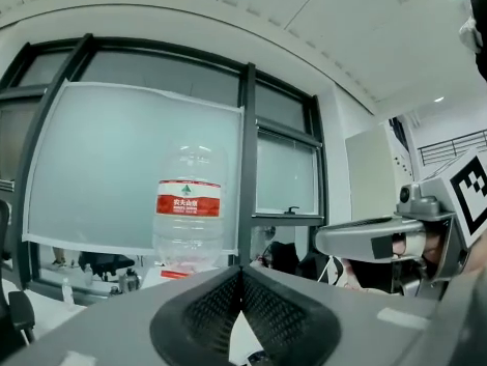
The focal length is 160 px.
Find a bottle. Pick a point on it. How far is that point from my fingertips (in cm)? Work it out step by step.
Where the fingertips would meet: pixel (248, 265), depth ≈ 11.0 cm
Bottle: pixel (191, 188), depth ≈ 42.1 cm
Forward = object depth − fingertip depth = 42.1 − 11.0 = 31.1 cm
Right of the fingertips ≈ -13.7 cm
Down from the fingertips ≈ -6.7 cm
Total distance = √(forward² + right² + down²) = √(31.1² + (-13.7)² + (-6.7)²) = 34.6 cm
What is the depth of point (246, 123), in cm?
119.8
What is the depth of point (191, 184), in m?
0.42
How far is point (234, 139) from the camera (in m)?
1.23
